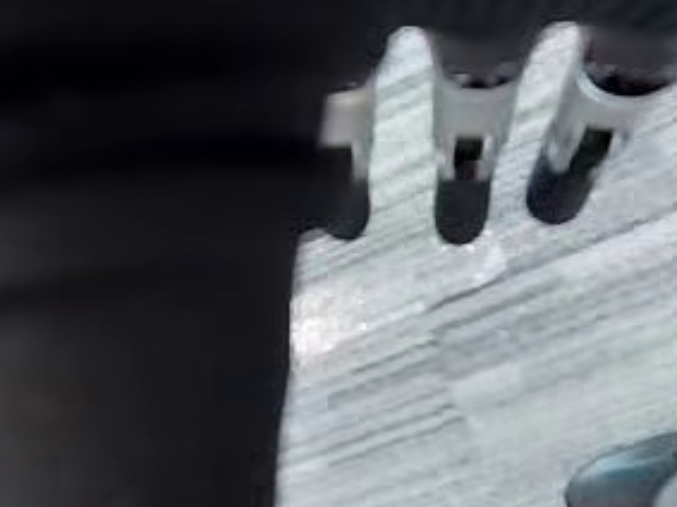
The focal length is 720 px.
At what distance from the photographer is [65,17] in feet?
0.136

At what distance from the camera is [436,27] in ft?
0.290

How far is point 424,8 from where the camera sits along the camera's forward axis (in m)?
0.085

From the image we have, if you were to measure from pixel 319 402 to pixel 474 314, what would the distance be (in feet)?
0.487

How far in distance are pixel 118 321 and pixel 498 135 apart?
0.520 ft

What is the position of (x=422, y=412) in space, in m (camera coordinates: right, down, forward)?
(0.068, 0.128, 0.566)

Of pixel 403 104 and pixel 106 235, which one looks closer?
pixel 106 235

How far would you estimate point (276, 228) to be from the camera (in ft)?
0.163

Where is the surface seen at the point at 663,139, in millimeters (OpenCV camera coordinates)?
(243, -82, 559)

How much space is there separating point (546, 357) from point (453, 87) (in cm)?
45.2

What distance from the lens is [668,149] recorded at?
21.90 inches

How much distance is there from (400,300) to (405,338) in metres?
0.032

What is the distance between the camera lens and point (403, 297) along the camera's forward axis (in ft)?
1.944

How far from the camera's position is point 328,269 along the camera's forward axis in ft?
2.028

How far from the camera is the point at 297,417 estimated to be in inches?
23.56

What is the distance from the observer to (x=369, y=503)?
56.3 cm

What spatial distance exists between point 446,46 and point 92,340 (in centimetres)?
7.2

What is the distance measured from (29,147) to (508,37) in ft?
0.216

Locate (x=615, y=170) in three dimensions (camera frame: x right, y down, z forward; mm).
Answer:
(211, -60, 565)

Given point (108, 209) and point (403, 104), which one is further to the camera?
point (403, 104)
